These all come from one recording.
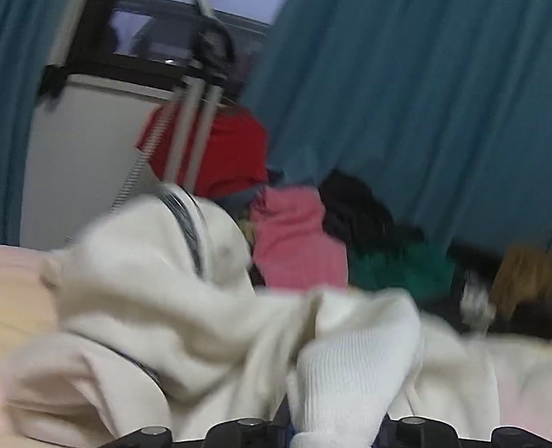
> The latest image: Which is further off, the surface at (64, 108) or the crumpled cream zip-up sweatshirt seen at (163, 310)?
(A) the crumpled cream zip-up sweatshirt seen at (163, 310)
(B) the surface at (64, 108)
B
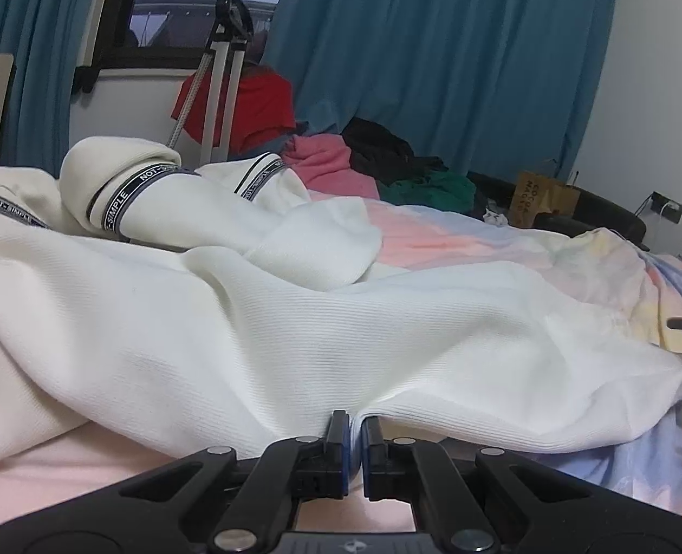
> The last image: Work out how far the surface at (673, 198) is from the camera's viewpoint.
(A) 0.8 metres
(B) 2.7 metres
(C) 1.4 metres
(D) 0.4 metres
C
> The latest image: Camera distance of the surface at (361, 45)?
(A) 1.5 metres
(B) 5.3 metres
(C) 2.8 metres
A
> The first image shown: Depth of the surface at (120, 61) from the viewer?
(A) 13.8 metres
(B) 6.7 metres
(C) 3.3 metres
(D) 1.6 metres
D
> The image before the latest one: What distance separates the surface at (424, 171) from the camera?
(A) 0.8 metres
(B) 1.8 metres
B
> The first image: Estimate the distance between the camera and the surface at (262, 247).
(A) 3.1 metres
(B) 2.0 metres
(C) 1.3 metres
C
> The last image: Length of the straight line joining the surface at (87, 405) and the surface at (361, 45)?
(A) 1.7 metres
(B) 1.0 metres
A
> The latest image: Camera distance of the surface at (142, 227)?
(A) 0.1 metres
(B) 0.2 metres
B
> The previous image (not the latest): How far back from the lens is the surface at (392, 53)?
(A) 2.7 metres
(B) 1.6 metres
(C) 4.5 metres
B
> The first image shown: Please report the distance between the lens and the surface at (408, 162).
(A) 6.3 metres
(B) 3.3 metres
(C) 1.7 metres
C
